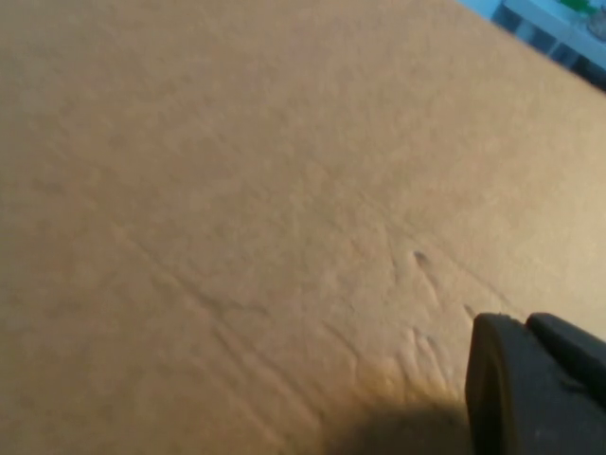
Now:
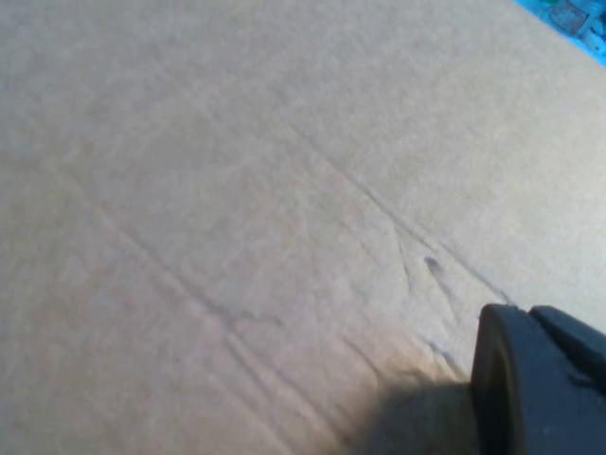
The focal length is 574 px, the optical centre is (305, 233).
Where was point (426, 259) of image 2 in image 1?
[415, 253]
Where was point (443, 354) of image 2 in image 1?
[426, 337]
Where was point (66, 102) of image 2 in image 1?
[90, 134]
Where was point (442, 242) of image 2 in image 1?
[430, 241]
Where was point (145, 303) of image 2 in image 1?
[146, 296]
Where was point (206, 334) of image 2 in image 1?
[198, 321]
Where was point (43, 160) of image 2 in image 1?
[67, 182]
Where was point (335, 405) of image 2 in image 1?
[312, 383]
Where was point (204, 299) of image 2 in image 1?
[199, 292]
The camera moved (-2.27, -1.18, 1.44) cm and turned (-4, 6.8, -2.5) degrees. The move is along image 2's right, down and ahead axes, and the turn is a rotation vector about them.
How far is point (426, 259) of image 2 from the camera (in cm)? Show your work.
Same point in image 1: (415, 253)
Lens distortion: small
With the camera's turn undone = (415, 253) rotated by (4, -6.8, 2.5) degrees = (346, 216)
Shift in x = 346 - 426 = -80 px
Pixels from centre = 346 - 305 = 41 px
Depth = (focal length * move right - pixels from centre * move ahead) / shift = (574 * (-2.27) - 41 * 1.44) / (-80) = (-1302.98 - 59.04) / (-80) = -1362.02 / (-80) = 17.0 cm
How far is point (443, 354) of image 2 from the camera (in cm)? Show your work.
Same point in image 1: (426, 337)
Lens distortion: small
With the camera's turn undone = (426, 337) rotated by (4, -6.8, 2.5) degrees = (352, 298)
Shift in x = 352 - 443 = -91 px
Pixels from centre = 352 - 305 = 47 px
Depth = (focal length * move right - pixels from centre * move ahead) / shift = (574 * (-2.27) - 47 * 1.44) / (-91) = (-1302.98 - 67.68) / (-91) = -1370.66 / (-91) = 15.1 cm
